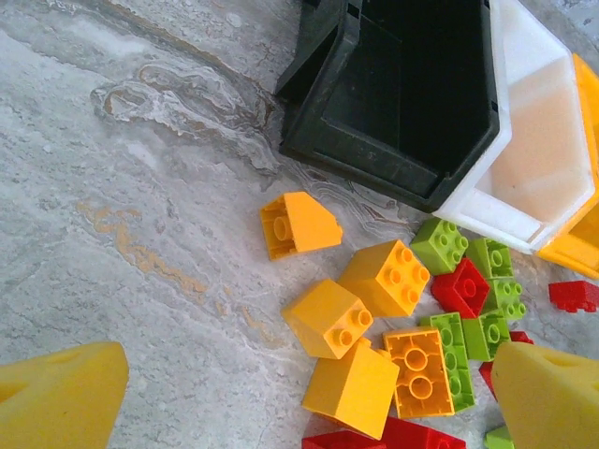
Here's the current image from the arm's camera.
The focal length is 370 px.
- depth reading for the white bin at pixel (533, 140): 13 in
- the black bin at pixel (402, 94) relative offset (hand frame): 3 in to the right / 2 in up / 10 in forward
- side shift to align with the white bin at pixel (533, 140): 8 in to the right
